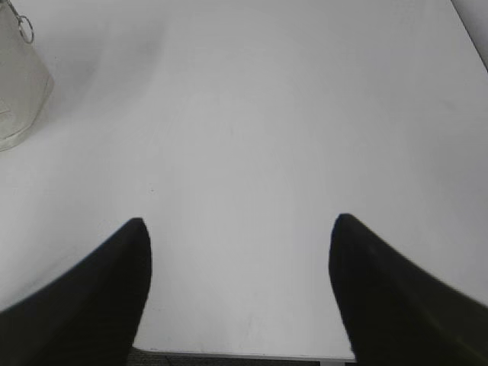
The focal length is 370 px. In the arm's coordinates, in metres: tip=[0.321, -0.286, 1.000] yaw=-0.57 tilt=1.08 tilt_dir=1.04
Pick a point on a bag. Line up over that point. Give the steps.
Bag: pixel (26, 80)
Spot straight below the gripper: below the picture
Offset right in the picture ≈ -0.219 m
Offset up in the picture ≈ 0.251 m
Picture right, in the arm's axes = (cos(yaw), sin(yaw)) = (cos(-0.57), sin(-0.57)) = (0.842, -0.540)
Picture up, in the arm's axes = (-sin(yaw), cos(yaw)) = (0.540, 0.842)
Move = offset right · picture right + offset up · picture up = -0.219 · (0.842, -0.540) + 0.251 · (0.540, 0.842) = (-0.049, 0.330) m
Goal = tip + move = (0.321, -0.286) + (-0.049, 0.330) = (0.272, 0.044) m
Length of the move = √((-0.049)² + 0.330²) = 0.334 m
Already lined up (within 0.02 m)? 0.334 ≥ 0.02, so no
